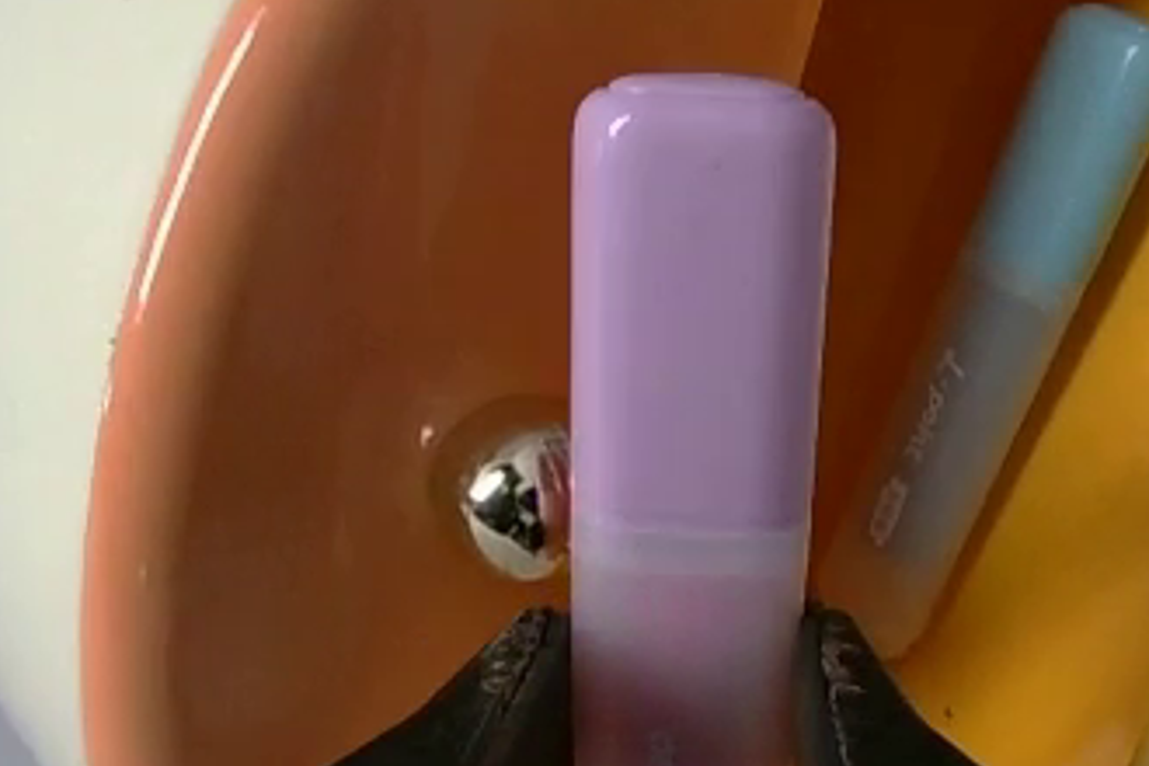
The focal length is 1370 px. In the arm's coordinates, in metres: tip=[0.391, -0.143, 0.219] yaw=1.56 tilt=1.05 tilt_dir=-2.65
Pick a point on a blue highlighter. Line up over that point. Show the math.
Blue highlighter: at (1025, 308)
Where the gripper would land: (687, 644)
Offset right in the picture ≈ -0.009 m, ignoring height (the point only appears right of the landing spot because of the viewpoint)
Offset up in the picture ≈ 0.045 m
Picture right, in the arm's axes = (cos(yaw), sin(yaw)) = (cos(1.56), sin(1.56)) = (0.011, 1.000)
Picture up, in the arm's axes = (-sin(yaw), cos(yaw)) = (-1.000, 0.011)
Move = offset right × picture right + offset up × picture up = -0.009 × (0.011, 1.000) + 0.045 × (-1.000, 0.011) = (-0.045, -0.009) m
New position = tip + move = (0.391, -0.143) + (-0.045, -0.009) = (0.346, -0.152) m
Distance to move = √((-0.045)² + (-0.009)²) = 0.046 m
Lined up before the move (within 0.02 m)? 0.046 ≥ 0.02, so no
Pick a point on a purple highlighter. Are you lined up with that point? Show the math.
Purple highlighter: at (694, 513)
Where the gripper would land: (687, 644)
Offset right in the picture ≈ 0.013 m
Offset up in the picture ≈ 0.014 m
Picture right, in the arm's axes = (cos(yaw), sin(yaw)) = (cos(1.56), sin(1.56)) = (0.011, 1.000)
Picture up, in the arm's axes = (-sin(yaw), cos(yaw)) = (-1.000, 0.011)
Move = offset right × picture right + offset up × picture up = 0.013 × (0.011, 1.000) + 0.014 × (-1.000, 0.011) = (-0.014, 0.013) m
New position = tip + move = (0.391, -0.143) + (-0.014, 0.013) = (0.377, -0.130) m
Distance to move = √((-0.014)² + 0.013²) = 0.019 m
Lined up (within 0.02 m)? 0.019 < 0.02, so yes
